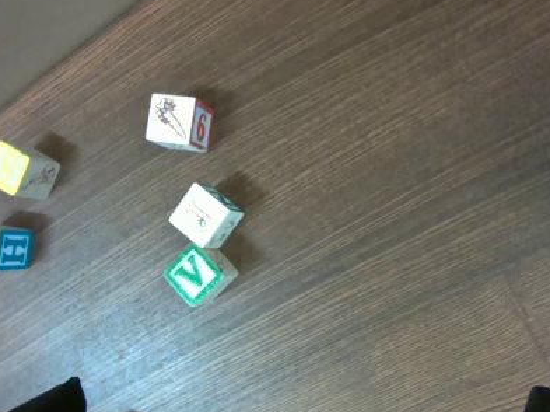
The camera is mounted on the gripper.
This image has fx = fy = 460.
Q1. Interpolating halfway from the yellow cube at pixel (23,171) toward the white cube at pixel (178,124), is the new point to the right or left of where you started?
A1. right

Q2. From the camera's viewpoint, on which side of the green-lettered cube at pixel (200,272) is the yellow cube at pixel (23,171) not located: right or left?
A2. right

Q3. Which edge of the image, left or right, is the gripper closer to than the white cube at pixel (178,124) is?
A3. right

